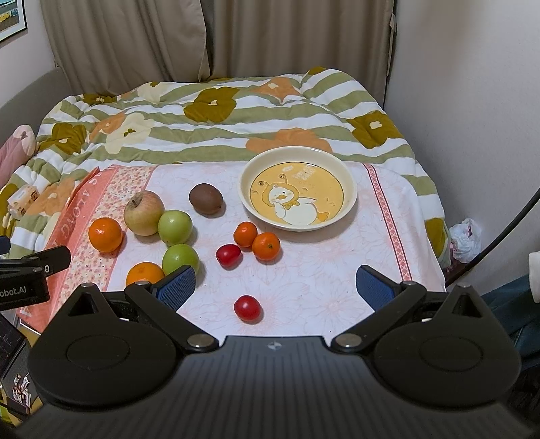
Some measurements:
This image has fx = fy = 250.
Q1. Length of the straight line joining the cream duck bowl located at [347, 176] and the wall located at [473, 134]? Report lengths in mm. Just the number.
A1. 633

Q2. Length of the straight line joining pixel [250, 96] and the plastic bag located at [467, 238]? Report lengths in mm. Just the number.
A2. 955

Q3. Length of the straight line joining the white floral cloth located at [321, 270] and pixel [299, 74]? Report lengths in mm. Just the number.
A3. 1226

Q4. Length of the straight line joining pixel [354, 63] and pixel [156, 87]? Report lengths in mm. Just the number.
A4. 1125

